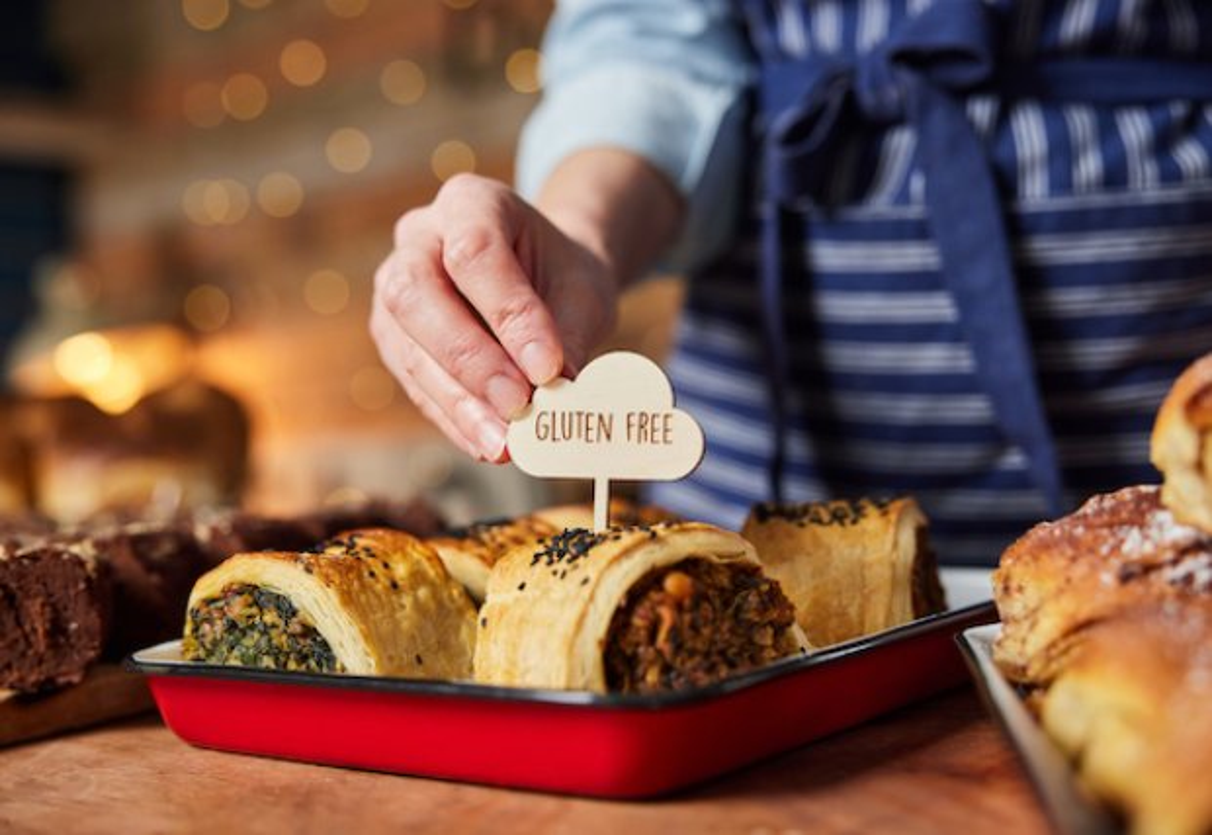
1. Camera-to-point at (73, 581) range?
Approximately 865 mm
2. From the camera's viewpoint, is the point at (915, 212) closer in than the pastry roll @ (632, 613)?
No
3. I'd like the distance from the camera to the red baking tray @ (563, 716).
Approximately 693 mm
